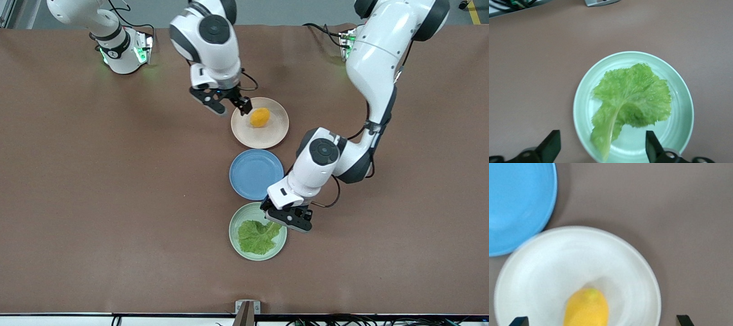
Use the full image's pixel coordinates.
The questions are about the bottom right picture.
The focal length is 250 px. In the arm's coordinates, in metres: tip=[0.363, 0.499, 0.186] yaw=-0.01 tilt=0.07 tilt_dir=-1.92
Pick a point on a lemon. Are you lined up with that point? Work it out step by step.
Lemon: pixel (584, 319)
Where the gripper would land: (612, 249)
Offset right in the image ~ -0.032 m
Offset up in the image ~ -0.073 m
Image right, in the arm's axes = (cos(yaw), sin(yaw)) = (cos(-0.01), sin(-0.01)) = (1.000, -0.010)
Image up, in the arm's axes = (-sin(yaw), cos(yaw)) = (0.010, 1.000)
Move = offset right * image right + offset up * image up = -0.032 * (1.000, -0.010) + (-0.073) * (0.010, 1.000) = (-0.033, -0.073) m
Target = tip + move = (0.363, 0.499) + (-0.033, -0.073) = (0.330, 0.426) m
Distance to move = sqrt((-0.033)**2 + (-0.073)**2) = 0.080 m
Lined up (within 0.02 m)? 0.080 >= 0.02, so no
